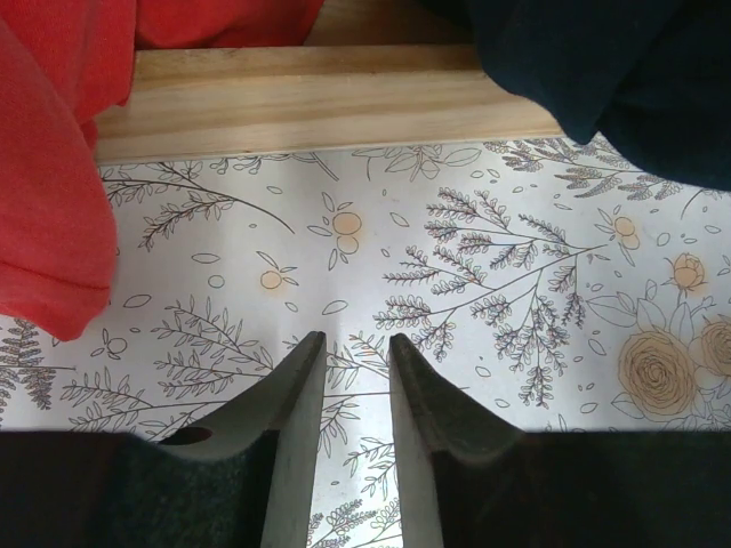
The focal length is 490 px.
The depth of the surface at <462, 300> is 9 in.
Measured from the camera, the surface at <74, 167> is 4 in away.
The surface at <443, 61> lies at a distance from the surface at <74, 167> of about 5 in.
